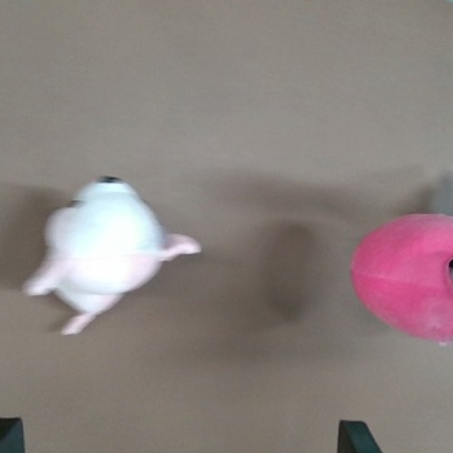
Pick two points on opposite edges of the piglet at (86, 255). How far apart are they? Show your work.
True span ≈ 13.6 cm
Edge pixels: (29, 294), (151, 212)
Apparent span = √((151 − 29)² + (294 − 212)²) = 147 px
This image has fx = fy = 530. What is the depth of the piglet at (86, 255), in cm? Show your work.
Distance = focal length × true span / apparent span = 530 × 13.6 / 147 = 49.0 cm
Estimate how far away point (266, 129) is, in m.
0.731
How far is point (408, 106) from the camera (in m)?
0.848
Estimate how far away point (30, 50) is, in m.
0.583
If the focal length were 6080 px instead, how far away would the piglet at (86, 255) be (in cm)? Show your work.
Distance = focal length × true span / apparent span = 6080 × 13.6 / 147 = 562.5 cm
